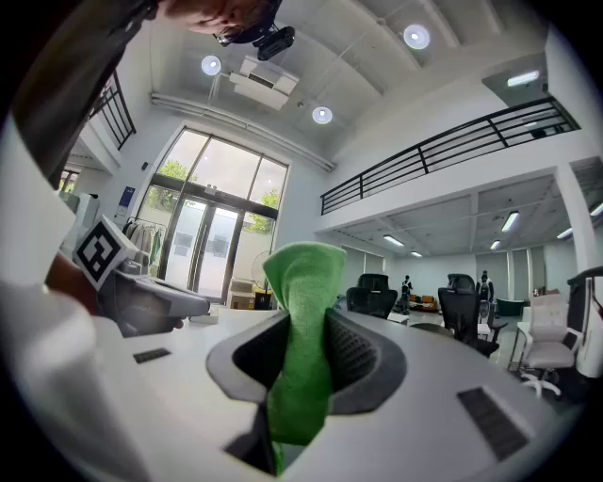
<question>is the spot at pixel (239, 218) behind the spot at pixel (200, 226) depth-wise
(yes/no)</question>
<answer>Yes.</answer>
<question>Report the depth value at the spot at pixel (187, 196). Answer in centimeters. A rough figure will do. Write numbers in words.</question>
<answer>Two hundred eighty-five centimetres.</answer>
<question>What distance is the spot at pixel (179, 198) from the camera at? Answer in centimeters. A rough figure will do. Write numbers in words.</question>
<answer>Two hundred seventy-two centimetres.</answer>
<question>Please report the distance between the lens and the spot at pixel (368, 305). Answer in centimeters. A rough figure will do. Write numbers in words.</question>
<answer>One hundred twenty-four centimetres.</answer>
